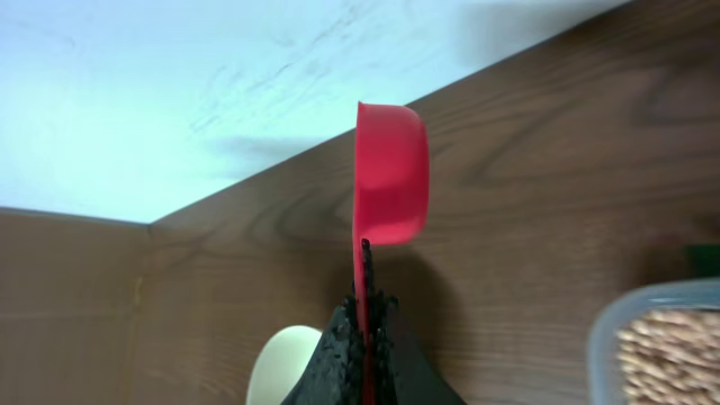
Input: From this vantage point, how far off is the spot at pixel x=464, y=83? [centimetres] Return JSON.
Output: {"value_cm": 36.7}
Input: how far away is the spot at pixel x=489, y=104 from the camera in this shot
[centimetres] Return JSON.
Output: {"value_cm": 34.4}
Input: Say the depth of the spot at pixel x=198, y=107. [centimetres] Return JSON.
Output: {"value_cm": 41.0}
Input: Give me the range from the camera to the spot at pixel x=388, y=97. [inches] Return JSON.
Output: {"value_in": 15.6}
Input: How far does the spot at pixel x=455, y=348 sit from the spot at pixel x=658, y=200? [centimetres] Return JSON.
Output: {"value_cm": 19.4}
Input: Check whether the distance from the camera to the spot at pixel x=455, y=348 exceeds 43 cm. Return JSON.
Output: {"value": false}
